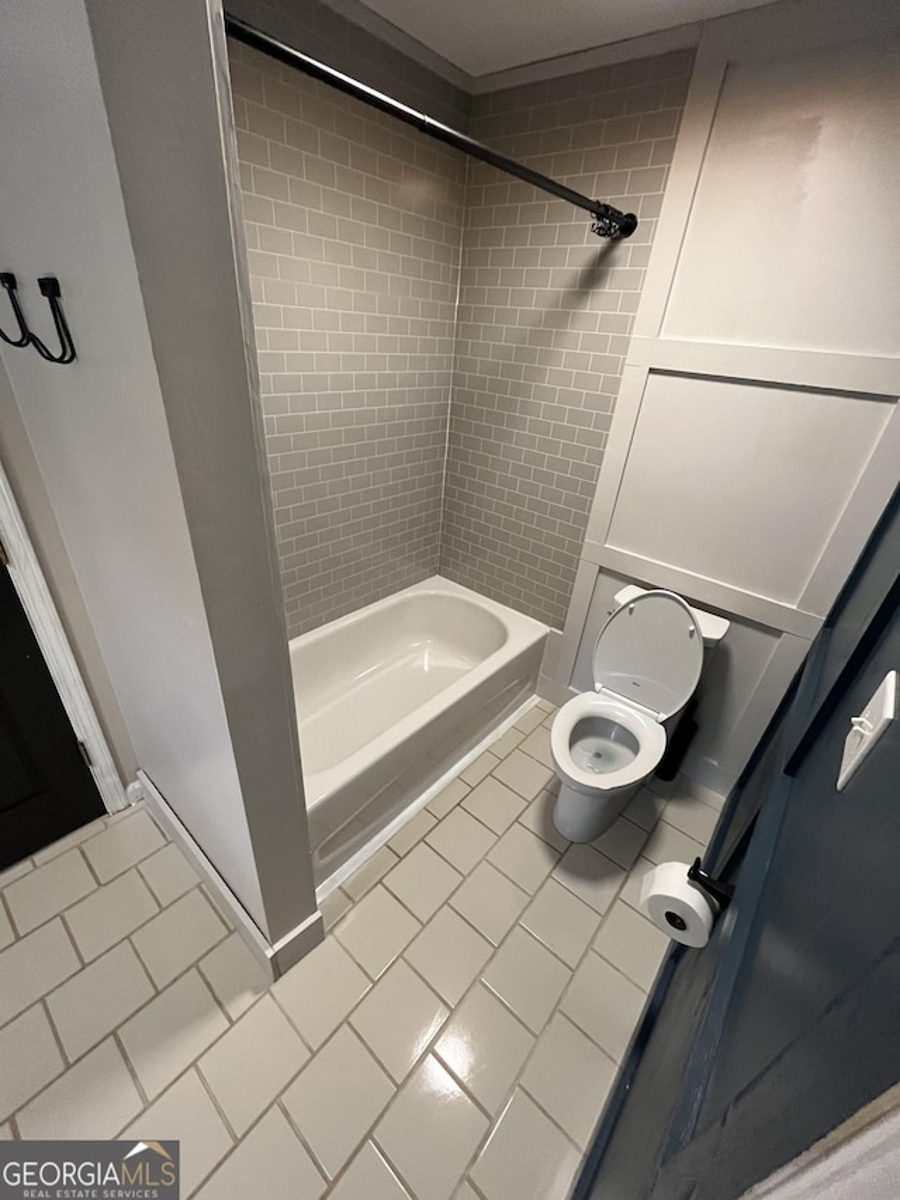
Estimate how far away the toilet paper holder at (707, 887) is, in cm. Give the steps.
Opposite edges: (692, 864), (729, 903)
True size: about 10.7 cm
Size in pixels = sqrt((729 - 692)^2 + (903 - 864)^2) = 54 px
Focal length: about 480 px
Distance from the camera = focal length * true size / size in pixels = 480 * 10.7 / 54 = 95.1 cm
